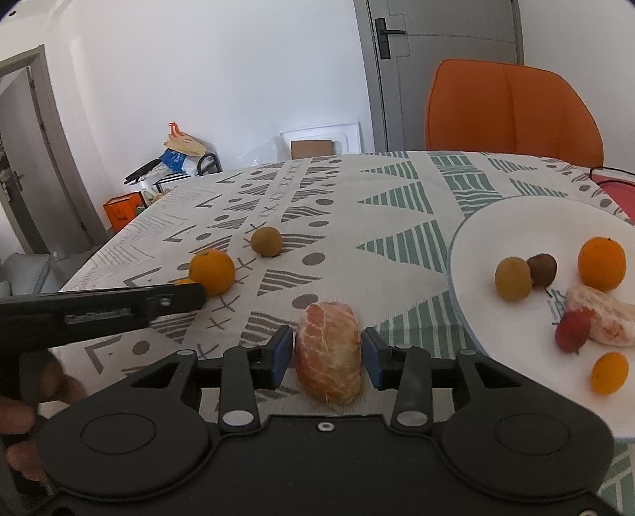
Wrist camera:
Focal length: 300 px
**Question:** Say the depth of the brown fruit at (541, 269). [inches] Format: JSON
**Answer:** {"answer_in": 6.2}

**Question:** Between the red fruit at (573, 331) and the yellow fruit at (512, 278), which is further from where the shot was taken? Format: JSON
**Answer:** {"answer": "yellow fruit"}

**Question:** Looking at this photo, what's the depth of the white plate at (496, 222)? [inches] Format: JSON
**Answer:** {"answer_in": 7.5}

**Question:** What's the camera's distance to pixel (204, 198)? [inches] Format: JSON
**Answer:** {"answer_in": 16.0}

